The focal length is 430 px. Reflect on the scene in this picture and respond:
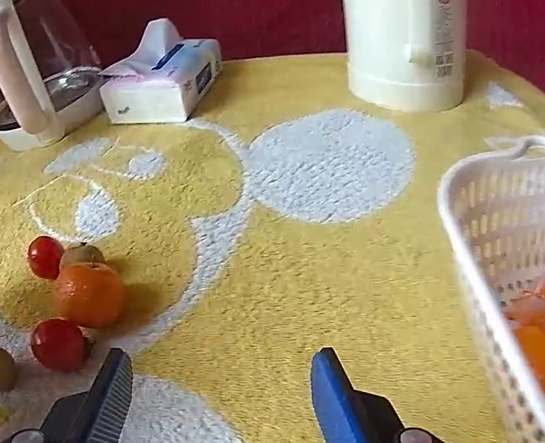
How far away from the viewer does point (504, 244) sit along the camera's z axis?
0.674 ft

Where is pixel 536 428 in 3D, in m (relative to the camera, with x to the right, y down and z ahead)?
(0.078, 0.056, 0.095)

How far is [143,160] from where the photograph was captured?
34.3 centimetres

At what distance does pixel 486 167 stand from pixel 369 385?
0.377ft

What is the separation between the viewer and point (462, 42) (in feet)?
1.198

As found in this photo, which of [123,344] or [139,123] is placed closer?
[123,344]

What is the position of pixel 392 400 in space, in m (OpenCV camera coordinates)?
(0.055, 0.078, 0.174)

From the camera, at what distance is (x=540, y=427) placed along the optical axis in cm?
9.1

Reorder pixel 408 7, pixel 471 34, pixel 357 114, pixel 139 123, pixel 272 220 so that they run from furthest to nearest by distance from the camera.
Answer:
pixel 471 34
pixel 139 123
pixel 357 114
pixel 408 7
pixel 272 220

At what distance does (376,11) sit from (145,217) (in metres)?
0.268

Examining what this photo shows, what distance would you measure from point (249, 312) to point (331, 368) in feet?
0.383

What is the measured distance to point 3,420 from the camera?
0.174 metres

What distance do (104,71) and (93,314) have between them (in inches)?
11.74

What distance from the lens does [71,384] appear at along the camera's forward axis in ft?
0.629

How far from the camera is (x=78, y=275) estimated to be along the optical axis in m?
0.207

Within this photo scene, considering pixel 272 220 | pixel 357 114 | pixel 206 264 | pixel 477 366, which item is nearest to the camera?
pixel 477 366

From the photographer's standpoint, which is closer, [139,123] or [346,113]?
[346,113]

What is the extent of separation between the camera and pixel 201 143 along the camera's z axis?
0.360 m

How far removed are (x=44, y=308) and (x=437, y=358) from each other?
0.226 m

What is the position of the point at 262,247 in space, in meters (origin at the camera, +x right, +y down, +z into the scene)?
(-0.006, 0.016, 0.259)

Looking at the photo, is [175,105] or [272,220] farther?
[175,105]

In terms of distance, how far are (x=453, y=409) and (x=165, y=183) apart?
0.246 metres

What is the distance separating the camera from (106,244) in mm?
277
